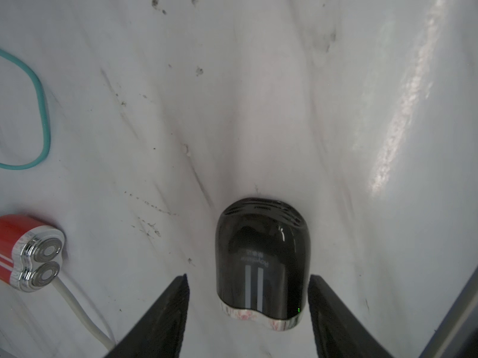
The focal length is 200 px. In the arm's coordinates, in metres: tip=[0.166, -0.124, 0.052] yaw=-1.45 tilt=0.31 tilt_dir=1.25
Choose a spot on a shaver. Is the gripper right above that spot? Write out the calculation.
Shaver: pixel (22, 244)
Spot straight below the gripper: (256, 266)
Error right in the image ≈ -0.204 m
Error up in the image ≈ -0.028 m, ignoring height (the point only appears above the landing spot because of the viewpoint)
Image right, in the arm's axes = (cos(yaw), sin(yaw)) = (cos(-1.45), sin(-1.45)) = (0.121, -0.993)
Image up, in the arm's axes = (-sin(yaw), cos(yaw)) = (0.993, 0.121)
Move = error right × image right + error up × image up = -0.204 × (0.121, -0.993) + (-0.028) × (0.993, 0.121) = (-0.052, 0.199) m
Target = tip + move = (0.166, -0.124) + (-0.052, 0.199) = (0.114, 0.075) m
Length of the move = √((-0.052)² + 0.199²) = 0.206 m
Lined up (within 0.02 m)? 0.206 ≥ 0.02, so no
